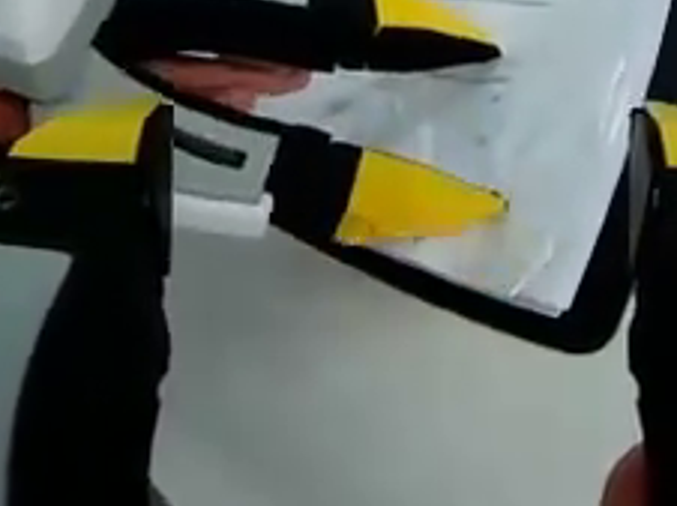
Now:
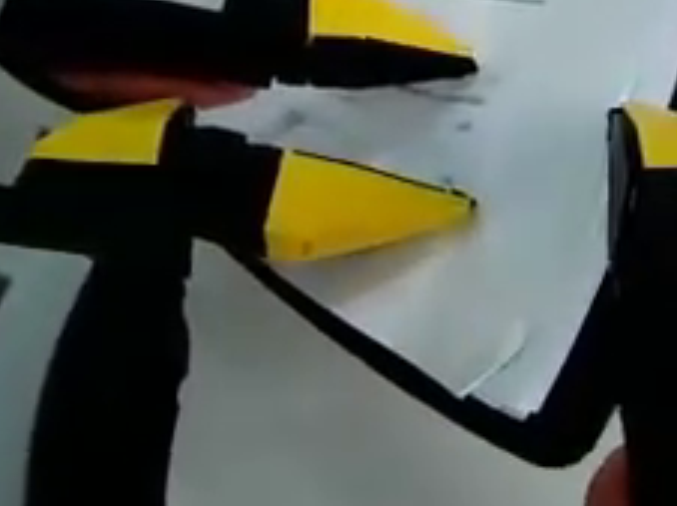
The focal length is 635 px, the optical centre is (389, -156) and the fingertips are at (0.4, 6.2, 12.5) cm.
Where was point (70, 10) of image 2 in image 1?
[174, 6]
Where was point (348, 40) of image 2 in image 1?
[409, 30]
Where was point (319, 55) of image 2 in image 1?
[381, 43]
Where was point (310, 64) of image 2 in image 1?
[370, 51]
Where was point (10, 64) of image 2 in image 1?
[113, 54]
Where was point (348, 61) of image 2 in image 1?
[404, 48]
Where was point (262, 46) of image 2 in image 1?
[333, 36]
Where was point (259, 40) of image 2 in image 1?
[331, 31]
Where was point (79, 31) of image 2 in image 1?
[185, 21]
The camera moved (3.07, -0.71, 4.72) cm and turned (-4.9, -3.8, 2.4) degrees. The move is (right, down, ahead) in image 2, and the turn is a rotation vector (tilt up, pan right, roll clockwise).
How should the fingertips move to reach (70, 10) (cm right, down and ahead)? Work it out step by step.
Same point in image 1: (174, 6)
Lens distortion: too large to triangulate
Depth by eye: about 14.9 cm
Right of the camera: about -8.5 cm
Down from the camera: about 4.4 cm
From the fingertips = (right, down, depth) - fingertips = (-8.5, 4.4, 14.9) - (0.4, 6.2, 12.5) = (-8.9, -1.8, 2.4) cm
If I closed now, would that point be between the fingertips? no
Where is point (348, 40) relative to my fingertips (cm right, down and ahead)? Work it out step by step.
Same point in image 1: (409, 30)
Lens distortion: small
Corrected for the turn = (409, 30) rotated by (4.9, 3.8, -2.4) degrees = (457, -29)
Parallax in x = 457 - 348 = 109 px
Pixels from centre = 457 - 389 = 68 px
Depth = (focal length * move right - pixels from centre * move ahead) / parallax = (635 * 3.07 - 68 * 4.72) / 109 = (1949.45 - 320.96) / 109 = 1628.49 / 109 = 14.9 cm
Right of the camera: about -1.0 cm
Down from the camera: about 4.8 cm
From the fingertips = (right, down, depth) - fingertips = (-1.0, 4.8, 14.9) - (0.4, 6.2, 12.5) = (-1.4, -1.4, 2.4) cm
If I closed now, would that point be between the fingertips? no
